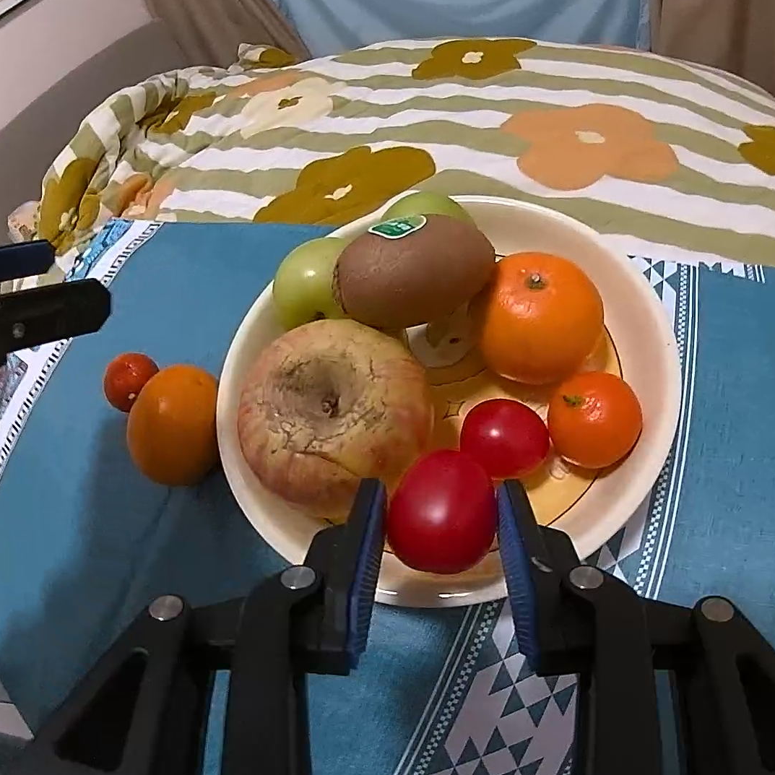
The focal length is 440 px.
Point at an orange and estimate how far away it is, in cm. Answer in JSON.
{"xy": [174, 412], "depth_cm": 16.8}
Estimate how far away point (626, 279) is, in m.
0.183
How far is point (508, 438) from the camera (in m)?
0.158
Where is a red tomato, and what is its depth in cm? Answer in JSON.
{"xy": [443, 509], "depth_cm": 10.6}
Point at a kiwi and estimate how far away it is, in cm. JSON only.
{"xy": [407, 271], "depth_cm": 14.6}
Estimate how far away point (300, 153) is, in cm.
74.4
